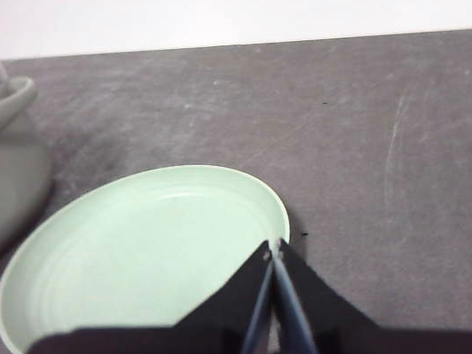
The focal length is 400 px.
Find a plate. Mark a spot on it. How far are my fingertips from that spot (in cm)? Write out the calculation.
Where the fingertips would meet: at (273, 249), depth ≈ 13.4 cm
Plate: at (137, 251), depth ≈ 31.3 cm
Forward = object depth − fingertip depth = 31.3 − 13.4 = 17.9 cm
Right of the fingertips ≈ -10.6 cm
Down from the fingertips ≈ 3.6 cm
Straight-line distance = √(forward² + right² + down²) = √(17.9² + (-10.6)² + 3.6²) = 21.1 cm
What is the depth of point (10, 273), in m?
0.28
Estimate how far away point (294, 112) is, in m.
0.51
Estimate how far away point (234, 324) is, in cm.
7.9
